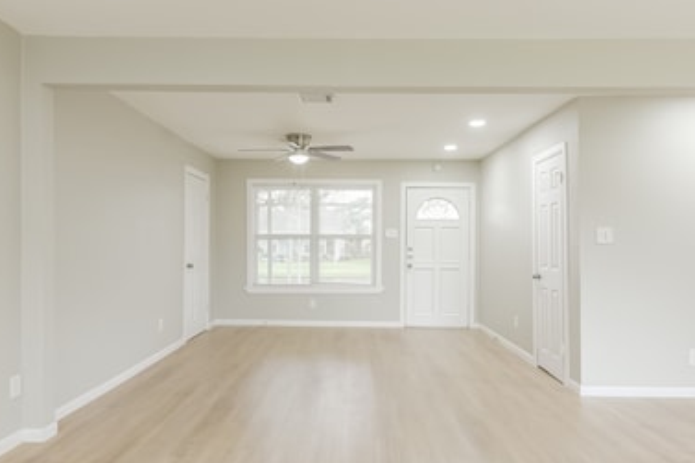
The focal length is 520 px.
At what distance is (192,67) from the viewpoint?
3167 millimetres

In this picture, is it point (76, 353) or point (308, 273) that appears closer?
point (76, 353)

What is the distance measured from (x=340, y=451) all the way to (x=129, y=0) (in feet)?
8.93

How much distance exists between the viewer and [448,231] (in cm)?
774

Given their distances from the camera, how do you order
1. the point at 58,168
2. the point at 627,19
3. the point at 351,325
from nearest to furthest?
1. the point at 627,19
2. the point at 58,168
3. the point at 351,325

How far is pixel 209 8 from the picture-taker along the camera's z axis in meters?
2.78

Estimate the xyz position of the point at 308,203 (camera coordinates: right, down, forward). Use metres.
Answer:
(-0.59, -0.41, 7.83)

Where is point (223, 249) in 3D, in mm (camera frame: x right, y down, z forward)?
(-1843, 278, 7746)

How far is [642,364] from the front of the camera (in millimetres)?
4249

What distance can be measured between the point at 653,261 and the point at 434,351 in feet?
8.43

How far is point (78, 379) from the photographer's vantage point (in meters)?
3.83

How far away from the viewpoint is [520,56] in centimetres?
320

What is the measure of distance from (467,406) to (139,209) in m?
3.41

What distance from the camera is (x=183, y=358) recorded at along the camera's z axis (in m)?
5.48

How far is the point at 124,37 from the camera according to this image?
10.4ft

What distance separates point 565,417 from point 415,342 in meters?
2.94

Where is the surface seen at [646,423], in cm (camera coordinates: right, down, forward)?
(205, 132, 360)

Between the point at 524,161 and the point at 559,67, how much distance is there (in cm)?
260

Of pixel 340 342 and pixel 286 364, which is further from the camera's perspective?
pixel 340 342

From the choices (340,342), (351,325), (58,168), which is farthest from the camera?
(351,325)

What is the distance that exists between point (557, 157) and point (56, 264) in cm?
413

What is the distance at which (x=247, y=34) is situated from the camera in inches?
123

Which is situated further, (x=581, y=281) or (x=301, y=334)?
(x=301, y=334)
